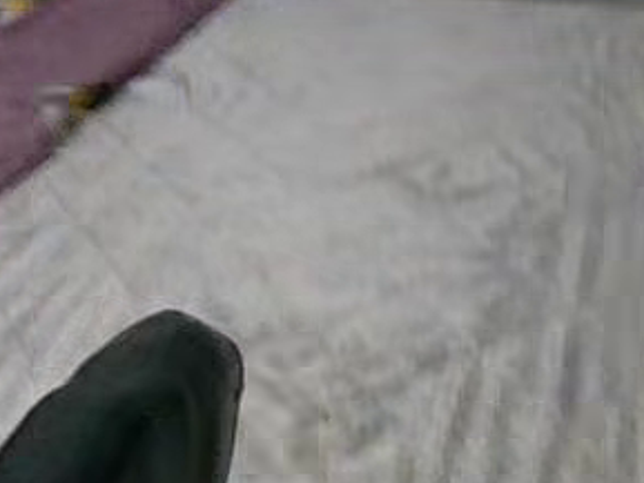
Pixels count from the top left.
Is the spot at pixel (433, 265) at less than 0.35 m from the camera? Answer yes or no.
No
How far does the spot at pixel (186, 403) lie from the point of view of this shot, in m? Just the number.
0.084
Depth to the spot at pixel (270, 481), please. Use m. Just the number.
0.583
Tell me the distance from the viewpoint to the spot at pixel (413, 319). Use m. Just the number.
0.707
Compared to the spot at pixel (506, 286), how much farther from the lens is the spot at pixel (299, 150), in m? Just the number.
0.221
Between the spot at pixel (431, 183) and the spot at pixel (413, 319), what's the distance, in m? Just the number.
0.211
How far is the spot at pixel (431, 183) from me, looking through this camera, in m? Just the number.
0.880
